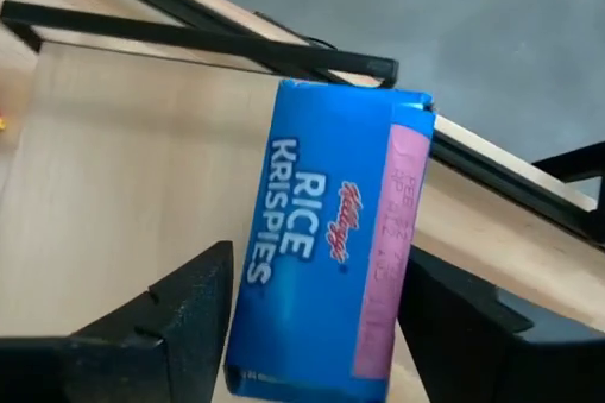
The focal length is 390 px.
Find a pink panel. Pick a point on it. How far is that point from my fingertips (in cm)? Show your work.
Where the fingertips would meet: pixel (315, 255), depth ≈ 10.9 cm
Pink panel: pixel (384, 320), depth ≈ 8.0 cm
Ahead = object depth − fingertip depth = 8.0 − 10.9 = -2.9 cm
Right of the fingertips ≈ 1.1 cm
Down from the fingertips ≈ 0.8 cm
Total distance = √(ahead² + right² + down²) = √((-2.9)² + 1.1² + 0.8²) = 3.2 cm
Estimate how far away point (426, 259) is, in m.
0.09
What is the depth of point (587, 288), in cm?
36.0
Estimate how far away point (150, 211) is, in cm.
21.0
